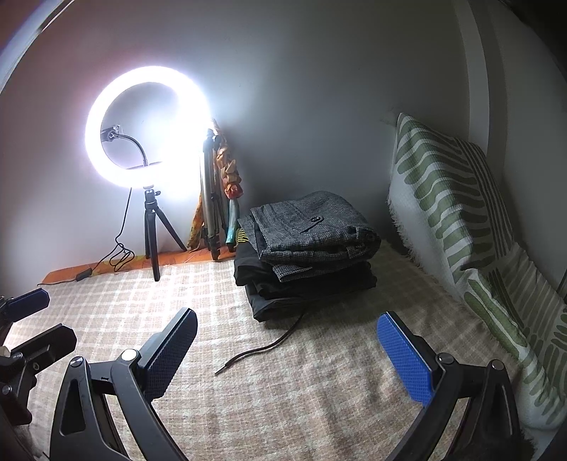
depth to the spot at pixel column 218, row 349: 0.278 meters
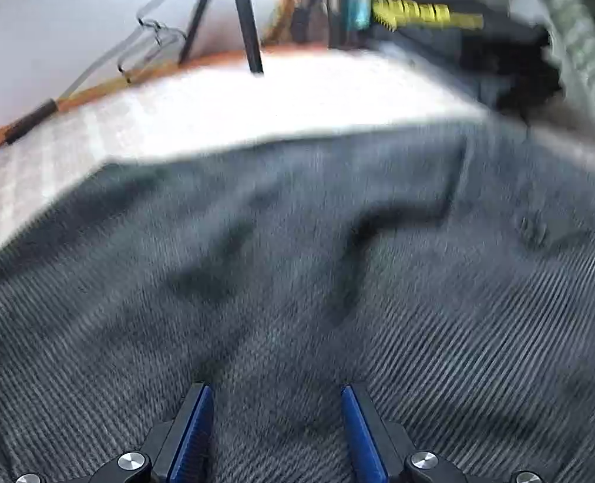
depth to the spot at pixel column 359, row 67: 0.407 meters
